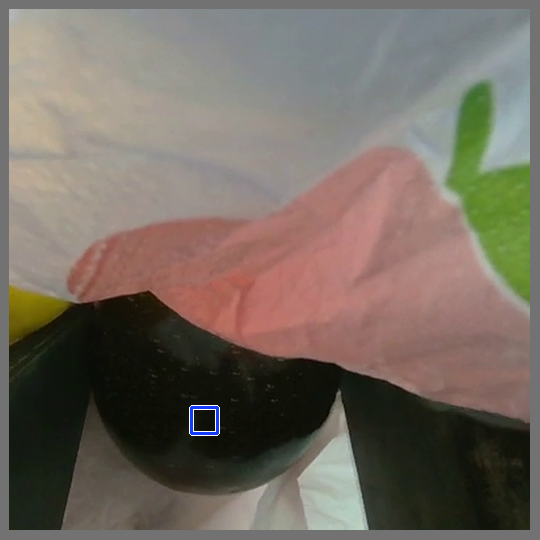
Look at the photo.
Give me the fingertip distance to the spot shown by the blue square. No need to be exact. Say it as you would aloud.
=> four centimetres
